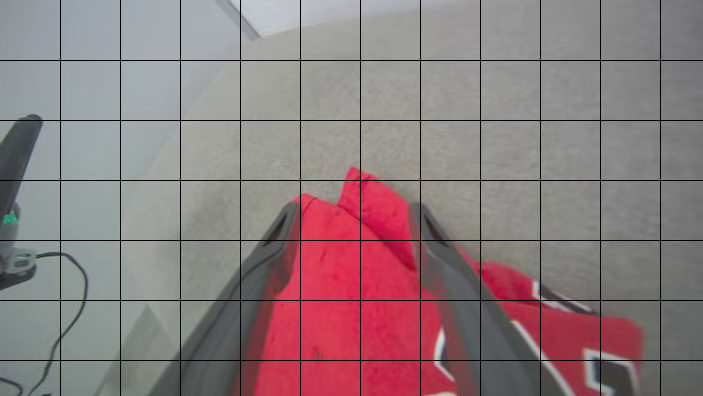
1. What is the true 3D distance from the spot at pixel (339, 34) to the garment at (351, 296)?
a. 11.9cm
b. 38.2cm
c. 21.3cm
b
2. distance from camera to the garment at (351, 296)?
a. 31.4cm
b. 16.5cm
b
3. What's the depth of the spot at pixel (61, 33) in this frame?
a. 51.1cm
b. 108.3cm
a
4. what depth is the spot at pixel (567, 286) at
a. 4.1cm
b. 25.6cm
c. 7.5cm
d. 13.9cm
d
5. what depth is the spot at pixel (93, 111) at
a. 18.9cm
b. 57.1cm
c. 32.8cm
b
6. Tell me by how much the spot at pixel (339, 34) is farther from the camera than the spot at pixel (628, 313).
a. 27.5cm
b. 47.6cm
a
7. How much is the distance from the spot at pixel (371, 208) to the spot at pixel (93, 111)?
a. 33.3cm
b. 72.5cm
b
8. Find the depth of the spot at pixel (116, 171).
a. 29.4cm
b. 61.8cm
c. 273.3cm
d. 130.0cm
b
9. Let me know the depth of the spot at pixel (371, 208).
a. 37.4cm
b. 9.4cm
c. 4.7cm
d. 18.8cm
d
